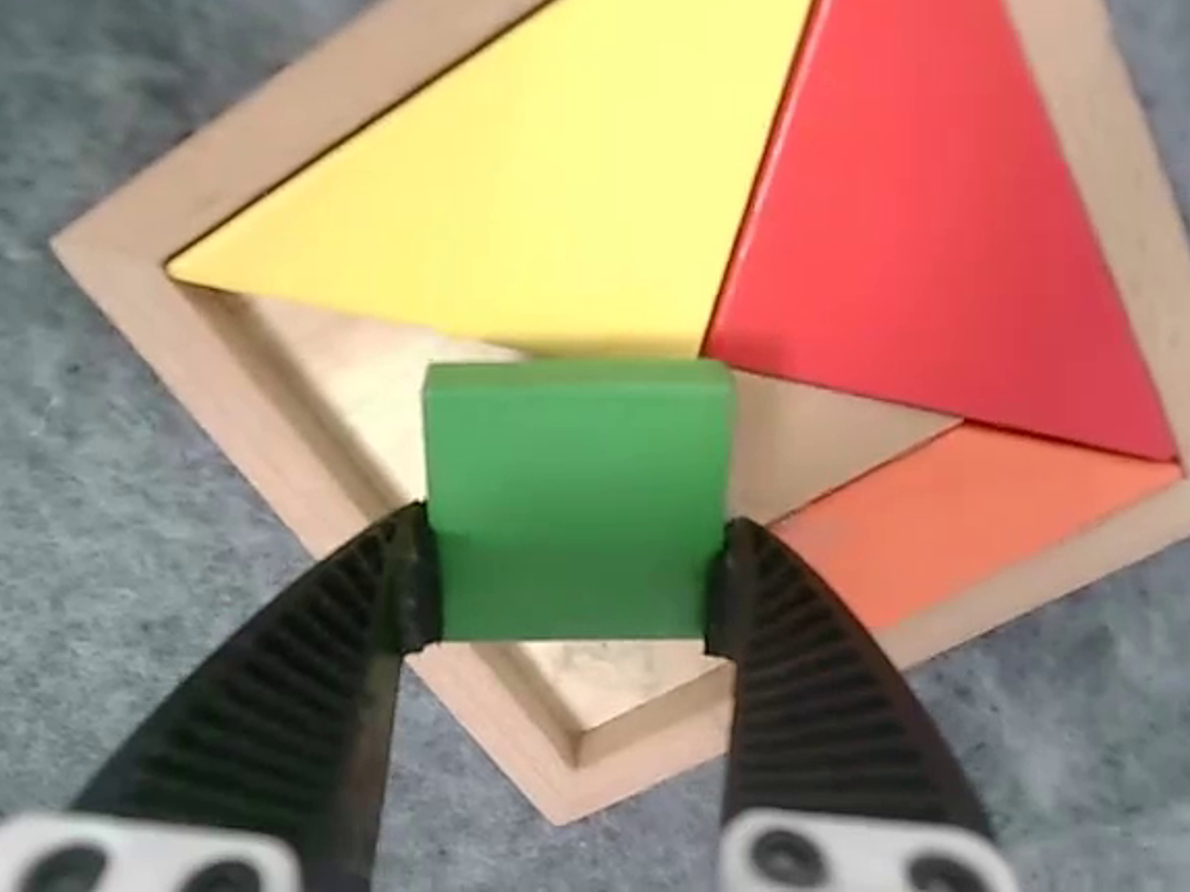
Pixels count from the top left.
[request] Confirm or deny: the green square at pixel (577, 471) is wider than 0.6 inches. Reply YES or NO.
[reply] YES
